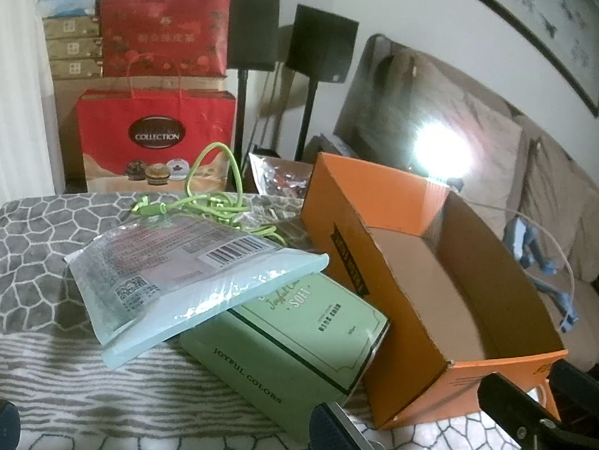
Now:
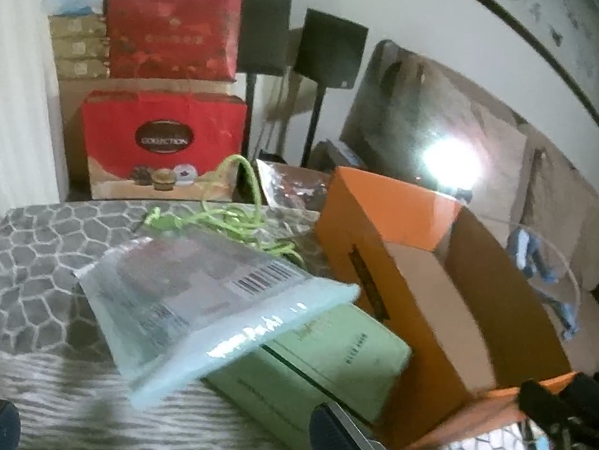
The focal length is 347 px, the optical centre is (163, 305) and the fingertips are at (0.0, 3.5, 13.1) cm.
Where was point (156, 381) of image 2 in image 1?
[127, 341]
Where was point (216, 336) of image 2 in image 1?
[186, 301]
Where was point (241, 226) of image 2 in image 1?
[224, 210]
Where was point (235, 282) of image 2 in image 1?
[207, 254]
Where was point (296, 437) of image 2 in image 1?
[276, 408]
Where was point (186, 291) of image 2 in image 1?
[162, 264]
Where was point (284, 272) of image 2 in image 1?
[256, 245]
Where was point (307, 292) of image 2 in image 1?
[276, 261]
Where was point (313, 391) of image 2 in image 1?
[288, 359]
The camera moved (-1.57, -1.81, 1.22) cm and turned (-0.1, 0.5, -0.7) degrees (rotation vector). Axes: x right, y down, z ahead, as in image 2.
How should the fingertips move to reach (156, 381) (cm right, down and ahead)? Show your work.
Same point in image 1: (127, 341)
Lens distortion: small
Corrected for the turn = (127, 341) rotated by (0.1, -0.5, 0.7) degrees = (124, 340)
Parallax in y = 340 - 381 = -41 px
Pixels from centre = 340 - 305 = 35 px
Depth = (focal length * move down - pixels from centre * move ahead) / parallax = (347 * (-1.81) - 35 * 1.22) / (-41) = (-628.07 - 42.7) / (-41) = -670.77 / (-41) = 16.4 cm
Right of the camera = (x - centre x) * depth / focal length = (156 - 163) * 16.4 / 347 = -0.3 cm
Down from the camera = (y - centre y) * depth / focal length = (381 - 305) * 16.4 / 347 = 3.6 cm
From the fingertips = (right, down, depth) - fingertips = (-0.3, 3.6, 16.4) - (0.0, 3.5, 13.1) = (-0.3, 0.1, 3.3) cm
Between the fingers? no
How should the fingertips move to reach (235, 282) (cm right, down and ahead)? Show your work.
Same point in image 1: (207, 254)
Lens distortion: small
Corrected for the turn = (207, 254) rotated by (0.1, -0.5, 0.7) degrees = (205, 254)
Parallax in x = 205 - 235 = -30 px
Pixels from centre = 205 - 163 = 42 px
Depth = (focal length * move right - pixels from centre * move ahead) / parallax = (347 * (-1.57) - 42 * 1.22) / (-30) = (-544.79 - 51.24) / (-30) = -596.03 / (-30) = 19.9 cm
Right of the camera = (x - centre x) * depth / focal length = (235 - 163) * 19.9 / 347 = 4.1 cm
Down from the camera = (y - centre y) * depth / focal length = (282 - 305) * 19.9 / 347 = -1.3 cm
From the fingertips = (right, down, depth) - fingertips = (4.1, -1.3, 19.9) - (0.0, 3.5, 13.1) = (4.1, -4.8, 6.8) cm
Between the fingers? no
